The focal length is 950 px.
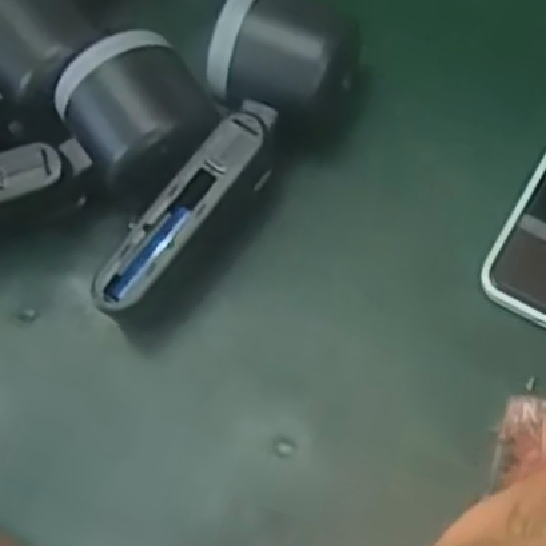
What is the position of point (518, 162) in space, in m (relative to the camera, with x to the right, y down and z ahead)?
(0.112, -0.050, 0.426)

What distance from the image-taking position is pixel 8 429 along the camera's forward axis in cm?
41.1

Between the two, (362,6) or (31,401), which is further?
(362,6)

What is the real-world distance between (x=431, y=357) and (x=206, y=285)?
107mm

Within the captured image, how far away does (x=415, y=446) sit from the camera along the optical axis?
39.7 cm

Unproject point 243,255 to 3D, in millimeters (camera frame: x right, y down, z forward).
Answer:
(-13, -8, 435)

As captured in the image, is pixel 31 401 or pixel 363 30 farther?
pixel 363 30

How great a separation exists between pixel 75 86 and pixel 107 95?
15 mm

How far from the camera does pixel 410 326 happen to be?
0.41 metres

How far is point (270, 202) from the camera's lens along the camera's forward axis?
436mm

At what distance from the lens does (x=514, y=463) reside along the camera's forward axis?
0.35m

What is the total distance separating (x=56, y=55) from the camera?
0.41 m

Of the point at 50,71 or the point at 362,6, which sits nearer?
the point at 50,71

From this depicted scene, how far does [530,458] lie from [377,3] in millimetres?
237

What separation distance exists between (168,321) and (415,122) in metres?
0.14

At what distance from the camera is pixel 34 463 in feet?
1.34

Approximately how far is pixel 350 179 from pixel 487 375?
108 millimetres

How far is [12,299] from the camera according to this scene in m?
0.44

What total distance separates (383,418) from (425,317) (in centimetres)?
4.8

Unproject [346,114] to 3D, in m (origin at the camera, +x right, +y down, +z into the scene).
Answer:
(0.034, -0.073, 0.439)

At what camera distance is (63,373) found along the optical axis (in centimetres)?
42.0
